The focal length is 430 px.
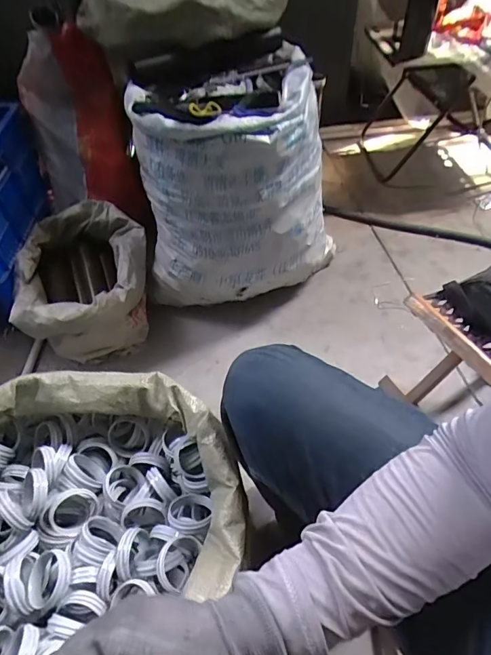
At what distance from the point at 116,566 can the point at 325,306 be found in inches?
31.91

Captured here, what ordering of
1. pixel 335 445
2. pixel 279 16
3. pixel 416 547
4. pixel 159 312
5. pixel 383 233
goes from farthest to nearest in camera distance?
pixel 383 233, pixel 159 312, pixel 279 16, pixel 335 445, pixel 416 547

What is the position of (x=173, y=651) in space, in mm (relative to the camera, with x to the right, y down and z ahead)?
(-44, 202, 268)

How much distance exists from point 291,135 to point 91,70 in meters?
0.550

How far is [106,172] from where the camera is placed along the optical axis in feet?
3.596

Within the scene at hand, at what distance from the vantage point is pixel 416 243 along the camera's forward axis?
1278 mm

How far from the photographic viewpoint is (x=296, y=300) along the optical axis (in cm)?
115.0

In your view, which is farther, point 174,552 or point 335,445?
point 174,552

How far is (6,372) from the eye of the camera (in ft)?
3.701

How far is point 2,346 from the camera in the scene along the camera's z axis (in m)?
1.110

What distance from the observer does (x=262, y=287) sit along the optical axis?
1.077m

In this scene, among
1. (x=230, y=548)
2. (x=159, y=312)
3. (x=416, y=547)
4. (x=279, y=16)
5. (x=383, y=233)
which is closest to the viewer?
(x=416, y=547)

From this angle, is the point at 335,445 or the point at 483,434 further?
the point at 335,445

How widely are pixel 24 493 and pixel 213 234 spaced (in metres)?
0.587

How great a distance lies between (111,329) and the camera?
1.012 metres

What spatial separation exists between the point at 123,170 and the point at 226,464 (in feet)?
2.814

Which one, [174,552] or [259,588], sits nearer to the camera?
[259,588]

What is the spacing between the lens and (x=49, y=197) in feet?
4.001

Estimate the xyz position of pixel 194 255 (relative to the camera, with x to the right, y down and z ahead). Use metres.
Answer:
(-0.114, -0.161, 0.967)

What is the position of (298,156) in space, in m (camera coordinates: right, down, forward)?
(0.109, -0.350, 0.883)

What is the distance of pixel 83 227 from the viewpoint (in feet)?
3.687

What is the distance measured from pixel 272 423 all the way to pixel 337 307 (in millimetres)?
745

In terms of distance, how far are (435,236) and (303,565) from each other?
1.187m
